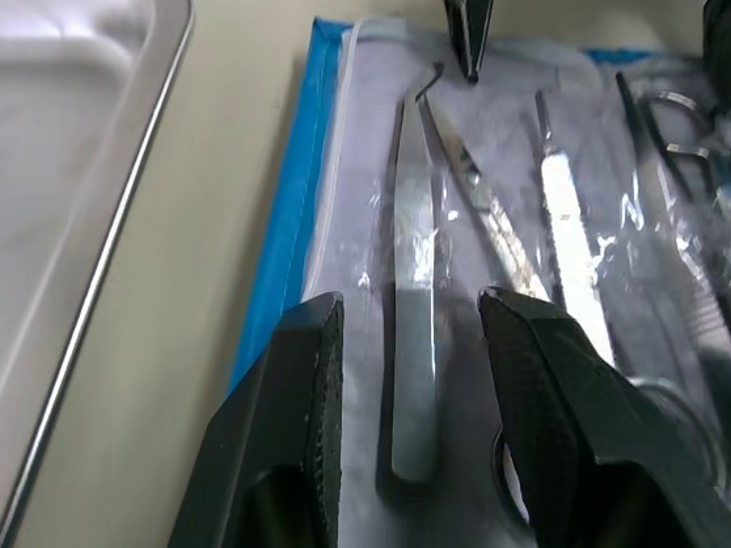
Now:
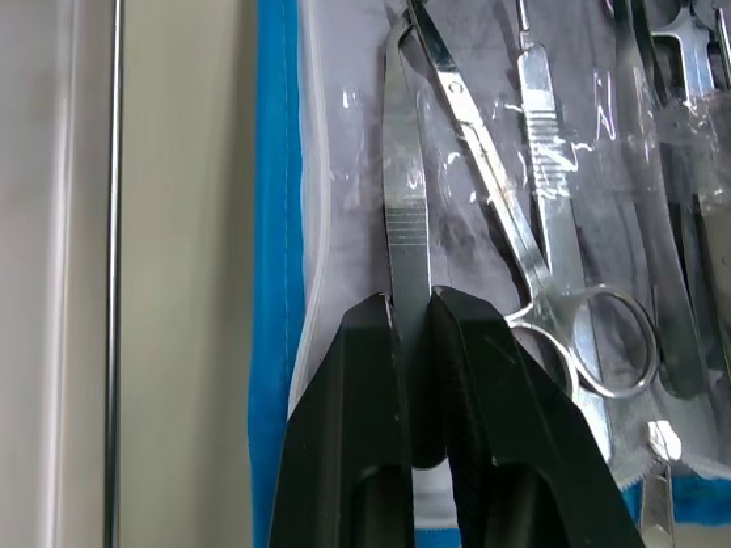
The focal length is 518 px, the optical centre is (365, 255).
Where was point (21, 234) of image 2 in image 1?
[15, 267]
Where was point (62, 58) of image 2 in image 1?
[109, 127]
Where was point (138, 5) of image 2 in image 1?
[189, 95]
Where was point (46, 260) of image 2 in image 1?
[31, 294]
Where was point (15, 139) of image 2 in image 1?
[42, 185]
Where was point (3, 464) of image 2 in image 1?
out of view
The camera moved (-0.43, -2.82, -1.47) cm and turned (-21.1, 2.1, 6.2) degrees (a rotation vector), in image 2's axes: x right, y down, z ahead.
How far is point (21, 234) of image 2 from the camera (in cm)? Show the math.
Match in image 1: (15, 267)
Lens distortion: small
With the camera's turn undone = (15, 267) rotated by (21.1, -2.1, -6.2) degrees = (-39, 110)
Disparity in y = 110 - 234 = -124 px
Pixels from centre = 110 - 255 = -145 px
Depth = (focal length × move down - pixels from centre × move ahead) / disparity = (518 × (-2.82) - (-145) × (-1.47)) / (-124) = (-1460.76 - 213.15) / (-124) = -1673.91 / (-124) = 13.5 cm
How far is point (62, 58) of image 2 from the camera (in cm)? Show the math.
Match in image 1: (109, 127)
Lens distortion: small
With the camera's turn undone = (109, 127) rotated by (21.1, -2.1, -6.2) degrees = (11, -74)
Disparity in y = -74 - 58 = -132 px
Pixels from centre = -74 - 255 = -329 px
Depth = (focal length × move down - pixels from centre × move ahead) / disparity = (518 × (-2.82) - (-329) × (-1.47)) / (-132) = (-1460.76 - 483.63) / (-132) = -1944.39 / (-132) = 14.7 cm
